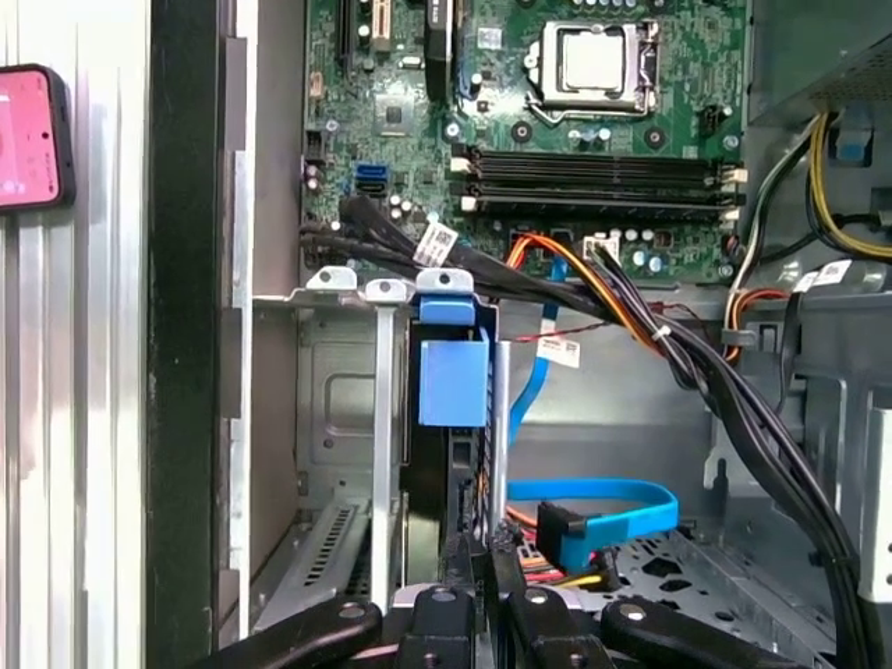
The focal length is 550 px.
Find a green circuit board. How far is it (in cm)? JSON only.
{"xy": [370, 108], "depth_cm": 30.3}
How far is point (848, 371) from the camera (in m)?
0.23
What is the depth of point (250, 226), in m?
0.15
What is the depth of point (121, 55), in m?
0.32
